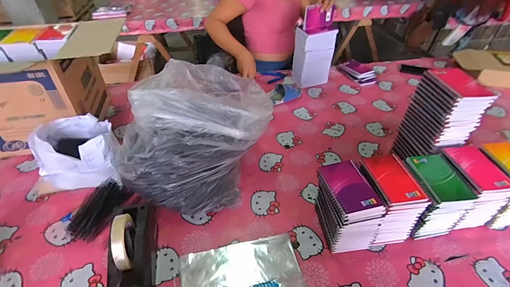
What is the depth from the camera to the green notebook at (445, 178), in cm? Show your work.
Edges: (405, 159), (477, 198)
Actual size parallel to the image plane ≈ 17.5 cm
Size in the image = √((477 − 405)² + (198 − 159)²) = 82 px
Focal length ≈ 280 px
Distance = focal length × actual size / size in the image = 280 × 17.5 / 82 = 59.8 cm
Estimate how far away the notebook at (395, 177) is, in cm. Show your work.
Edges: (362, 158), (428, 199)
Actual size parallel to the image plane ≈ 16.5 cm
Size in the image = √((428 − 362)² + (199 − 158)²) = 78 px
Distance = focal length × actual size / size in the image = 280 × 16.5 / 78 = 59.2 cm
